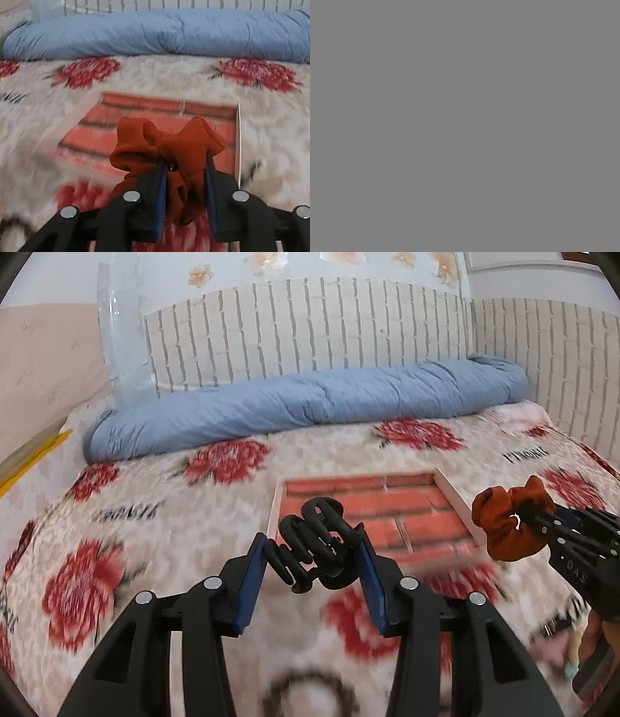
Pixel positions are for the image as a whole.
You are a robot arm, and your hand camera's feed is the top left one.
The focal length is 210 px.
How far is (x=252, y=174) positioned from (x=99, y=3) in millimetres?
1220

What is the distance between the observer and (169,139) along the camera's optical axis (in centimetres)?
11.0

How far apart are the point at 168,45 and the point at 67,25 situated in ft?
1.67

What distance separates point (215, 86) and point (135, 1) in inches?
32.98

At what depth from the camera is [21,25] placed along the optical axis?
97.0 centimetres

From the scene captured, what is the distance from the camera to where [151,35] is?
2.374 feet

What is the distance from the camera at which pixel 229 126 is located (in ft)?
1.28

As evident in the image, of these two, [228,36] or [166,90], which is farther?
[228,36]

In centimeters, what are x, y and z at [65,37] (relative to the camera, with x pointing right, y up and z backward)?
(-40.3, 36.7, -79.7)

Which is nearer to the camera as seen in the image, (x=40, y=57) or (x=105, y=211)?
(x=105, y=211)

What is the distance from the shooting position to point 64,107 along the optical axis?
0.50m

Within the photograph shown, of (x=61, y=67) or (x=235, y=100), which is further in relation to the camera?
(x=61, y=67)

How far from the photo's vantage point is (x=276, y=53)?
63.6cm

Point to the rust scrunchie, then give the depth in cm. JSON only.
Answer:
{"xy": [167, 147], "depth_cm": 10.7}

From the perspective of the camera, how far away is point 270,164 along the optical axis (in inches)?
11.83

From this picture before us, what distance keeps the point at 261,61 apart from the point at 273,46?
0.07 meters

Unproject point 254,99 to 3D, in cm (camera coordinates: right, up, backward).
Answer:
(22.9, 5.9, -44.6)

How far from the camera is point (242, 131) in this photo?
37.7 cm
